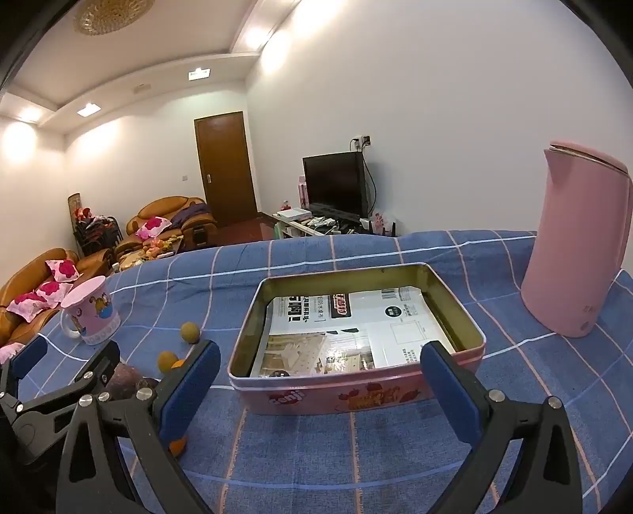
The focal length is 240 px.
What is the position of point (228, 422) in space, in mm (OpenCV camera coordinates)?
(-75, 124, 163)

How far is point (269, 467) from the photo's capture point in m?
0.127

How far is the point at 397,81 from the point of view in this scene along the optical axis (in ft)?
3.435

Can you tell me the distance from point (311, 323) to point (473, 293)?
21.9 centimetres

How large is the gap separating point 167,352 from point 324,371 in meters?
0.168

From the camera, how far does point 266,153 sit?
325.3 centimetres

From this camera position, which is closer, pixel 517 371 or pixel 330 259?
pixel 517 371

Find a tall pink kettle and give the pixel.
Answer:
[573, 245]

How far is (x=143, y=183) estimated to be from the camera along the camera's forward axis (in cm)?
308.2

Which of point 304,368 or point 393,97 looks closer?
point 304,368

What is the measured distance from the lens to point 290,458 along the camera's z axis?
13.4cm

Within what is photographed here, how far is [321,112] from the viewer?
70.77 inches

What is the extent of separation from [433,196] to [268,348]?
125.6 cm

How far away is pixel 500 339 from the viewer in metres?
0.198

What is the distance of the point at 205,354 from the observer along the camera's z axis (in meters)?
0.085

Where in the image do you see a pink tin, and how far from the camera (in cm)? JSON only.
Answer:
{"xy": [356, 390], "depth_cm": 15.3}

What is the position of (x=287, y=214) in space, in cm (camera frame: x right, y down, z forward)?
(-28.9, -53.0, 218.2)

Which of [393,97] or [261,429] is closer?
[261,429]

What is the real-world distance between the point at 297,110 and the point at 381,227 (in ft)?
5.556
